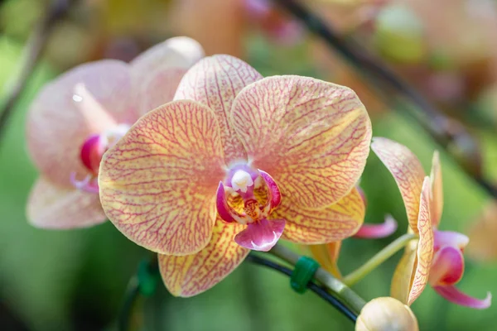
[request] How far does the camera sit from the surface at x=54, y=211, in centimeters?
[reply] 33.3 cm
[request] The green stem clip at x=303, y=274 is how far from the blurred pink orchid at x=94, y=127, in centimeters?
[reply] 11.1 cm
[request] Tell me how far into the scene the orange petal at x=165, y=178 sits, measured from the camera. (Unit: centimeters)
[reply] 27.2 cm
